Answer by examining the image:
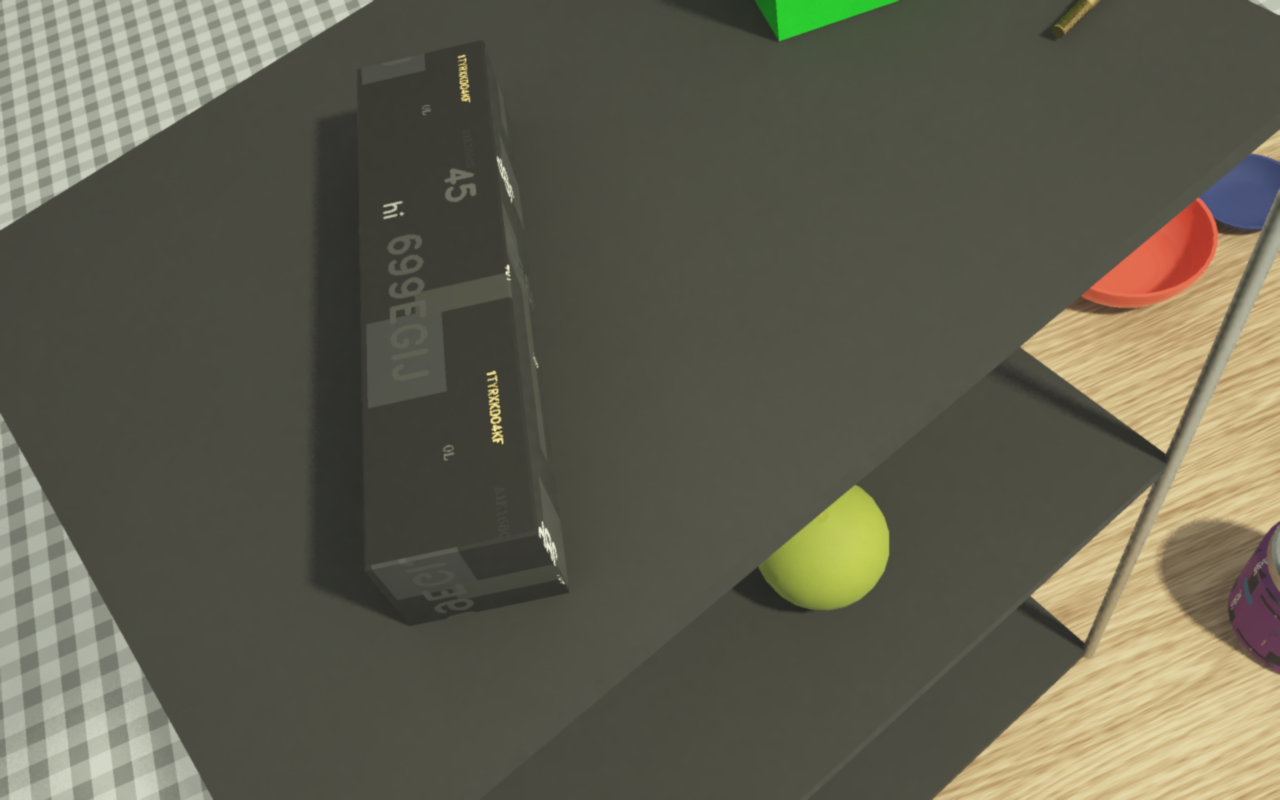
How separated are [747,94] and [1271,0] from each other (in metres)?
1.984

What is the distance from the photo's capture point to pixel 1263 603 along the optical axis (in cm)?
73.1

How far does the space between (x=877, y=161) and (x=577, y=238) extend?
9.9cm

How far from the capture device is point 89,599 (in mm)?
1705

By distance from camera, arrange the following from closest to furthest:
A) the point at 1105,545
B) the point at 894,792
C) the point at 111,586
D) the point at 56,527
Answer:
1. the point at 111,586
2. the point at 894,792
3. the point at 1105,545
4. the point at 56,527

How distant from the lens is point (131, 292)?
0.392 metres

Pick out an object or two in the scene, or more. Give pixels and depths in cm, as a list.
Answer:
- bolt (1072, 17): 38.3 cm

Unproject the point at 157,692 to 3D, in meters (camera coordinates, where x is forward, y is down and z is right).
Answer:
(0.308, 0.078, -0.129)

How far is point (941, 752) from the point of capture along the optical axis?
2.514 ft

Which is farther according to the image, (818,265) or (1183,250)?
(1183,250)

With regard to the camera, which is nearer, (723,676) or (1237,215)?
(723,676)

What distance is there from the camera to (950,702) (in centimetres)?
78.3

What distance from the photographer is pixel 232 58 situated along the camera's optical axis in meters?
2.359

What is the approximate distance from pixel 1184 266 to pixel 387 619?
32.53 inches

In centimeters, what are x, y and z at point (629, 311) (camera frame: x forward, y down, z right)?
(35.3, -2.7, -0.3)

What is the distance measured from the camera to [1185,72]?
370mm

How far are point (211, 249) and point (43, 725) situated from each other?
1.475 m

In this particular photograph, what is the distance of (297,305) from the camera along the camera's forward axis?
0.377m
